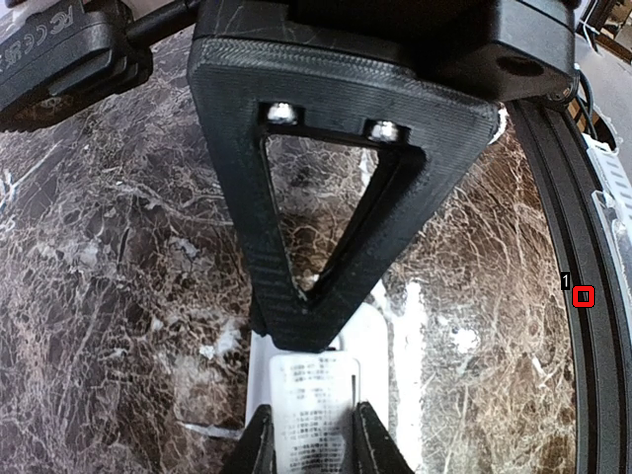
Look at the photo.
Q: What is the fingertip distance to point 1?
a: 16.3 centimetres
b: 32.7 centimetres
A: a
